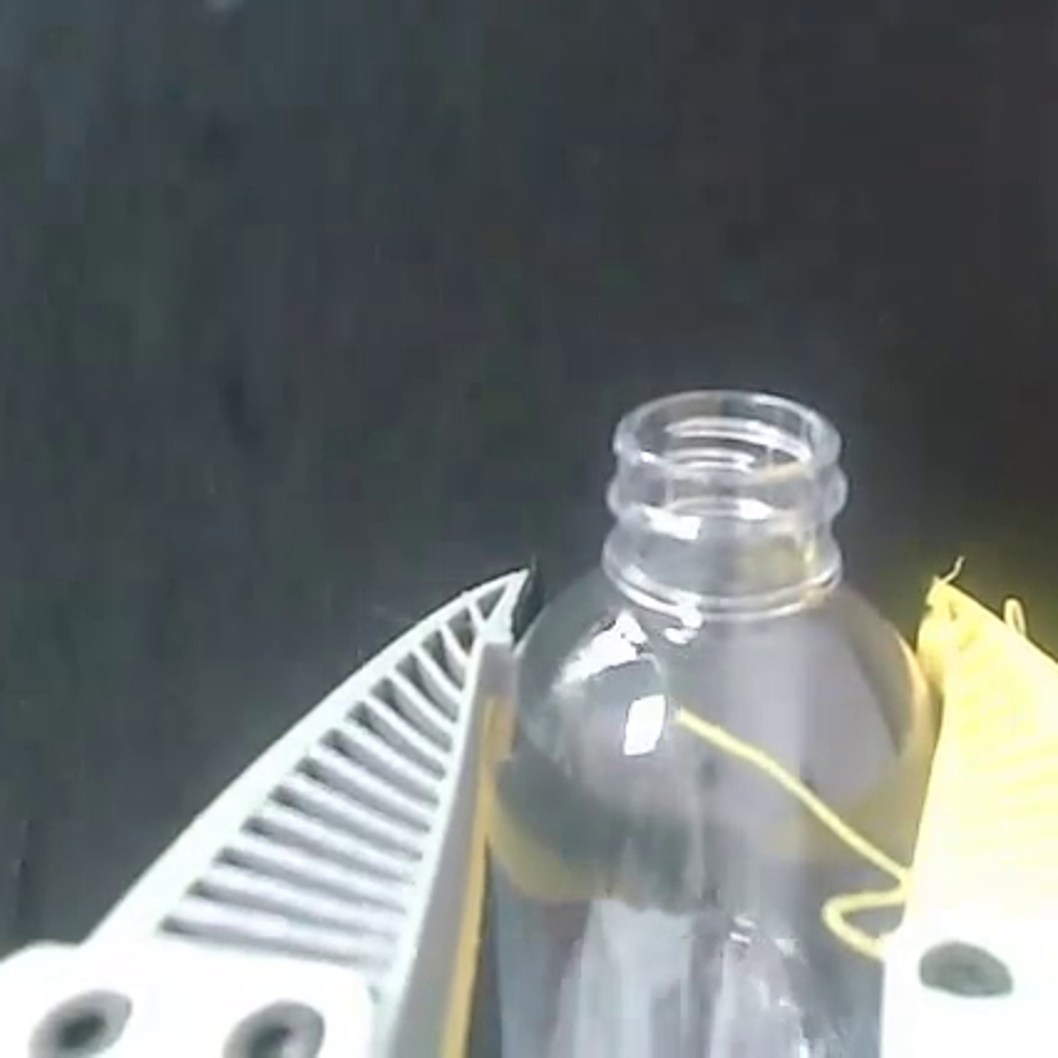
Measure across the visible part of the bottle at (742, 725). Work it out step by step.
True span ~ 4.1 cm
Endpoints: (512, 725), (935, 725)
Apparent span = 935 - 512 = 423 px
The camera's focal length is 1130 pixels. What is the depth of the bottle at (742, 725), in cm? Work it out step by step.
Distance from the camera = focal length * true span / apparent span = 1130 * 4.1 / 423 = 11.0 cm
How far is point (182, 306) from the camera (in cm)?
27.1
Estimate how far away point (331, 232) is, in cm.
26.8
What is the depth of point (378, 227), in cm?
26.6
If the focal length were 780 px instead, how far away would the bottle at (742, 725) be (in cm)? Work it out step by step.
Distance from the camera = focal length * true span / apparent span = 780 * 4.1 / 423 = 7.6 cm
